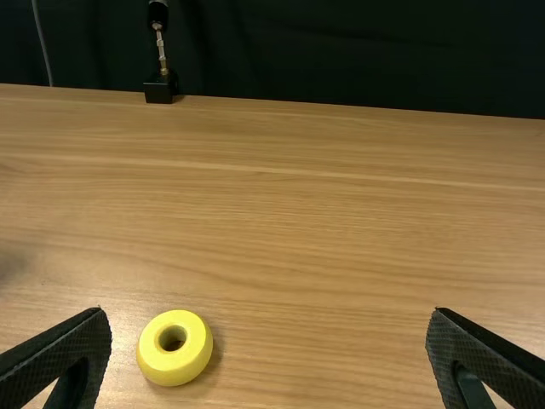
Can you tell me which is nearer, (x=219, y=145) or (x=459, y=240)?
(x=459, y=240)

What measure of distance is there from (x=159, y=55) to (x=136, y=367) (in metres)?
0.520

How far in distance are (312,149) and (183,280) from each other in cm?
26.7

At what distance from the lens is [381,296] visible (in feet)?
0.888

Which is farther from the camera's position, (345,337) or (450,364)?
(345,337)

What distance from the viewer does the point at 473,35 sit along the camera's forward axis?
575 millimetres

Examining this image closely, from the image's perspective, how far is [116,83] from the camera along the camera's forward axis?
730 millimetres

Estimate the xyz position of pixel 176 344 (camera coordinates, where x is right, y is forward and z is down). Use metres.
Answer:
(-0.062, 0.225, 0.095)

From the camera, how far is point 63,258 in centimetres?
29.1

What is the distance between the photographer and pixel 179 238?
31.5cm

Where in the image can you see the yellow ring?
(174,348)

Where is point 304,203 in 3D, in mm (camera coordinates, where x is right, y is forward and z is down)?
(41, 365, -3)

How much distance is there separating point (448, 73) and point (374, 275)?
0.516 metres

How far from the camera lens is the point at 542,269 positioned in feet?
0.987

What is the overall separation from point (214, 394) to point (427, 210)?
28.5cm

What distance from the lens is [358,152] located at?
0.457m

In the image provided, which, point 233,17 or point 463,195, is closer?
point 463,195

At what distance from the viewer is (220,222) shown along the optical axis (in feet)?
1.100
